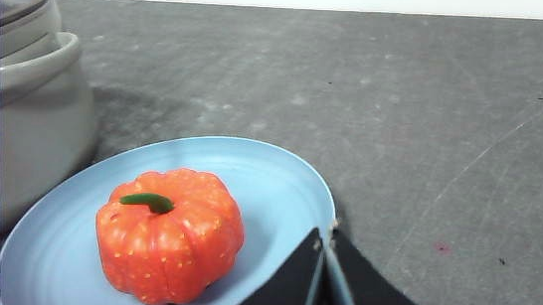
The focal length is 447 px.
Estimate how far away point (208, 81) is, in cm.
52.4
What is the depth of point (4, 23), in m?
0.267
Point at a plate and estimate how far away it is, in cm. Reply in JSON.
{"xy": [282, 185], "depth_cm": 34.0}
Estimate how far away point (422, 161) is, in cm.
37.8
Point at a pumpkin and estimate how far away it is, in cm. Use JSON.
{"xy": [170, 233], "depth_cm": 23.3}
